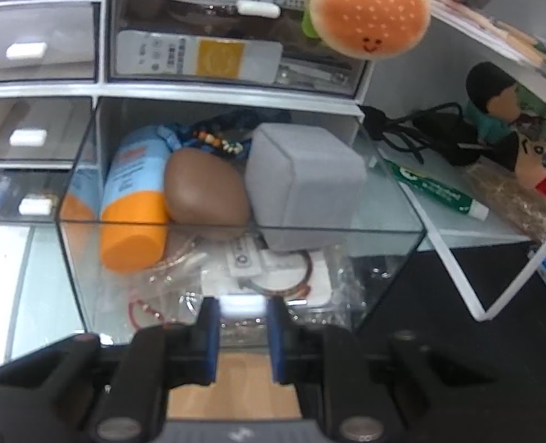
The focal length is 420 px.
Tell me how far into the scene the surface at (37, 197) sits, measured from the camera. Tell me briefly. Close to 21.3 cm.
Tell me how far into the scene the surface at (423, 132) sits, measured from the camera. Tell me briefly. Close to 42.5 cm.
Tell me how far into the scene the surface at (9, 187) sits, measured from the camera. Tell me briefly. Close to 20.3 cm.
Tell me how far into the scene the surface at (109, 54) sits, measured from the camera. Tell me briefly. Close to 17.7 cm.
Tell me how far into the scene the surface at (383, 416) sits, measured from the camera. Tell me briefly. Close to 6.4 cm.
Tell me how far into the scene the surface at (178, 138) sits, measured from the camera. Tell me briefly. Close to 22.4 cm.
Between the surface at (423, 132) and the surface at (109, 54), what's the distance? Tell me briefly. I'd say 34.9 cm.
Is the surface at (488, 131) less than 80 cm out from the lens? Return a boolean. true
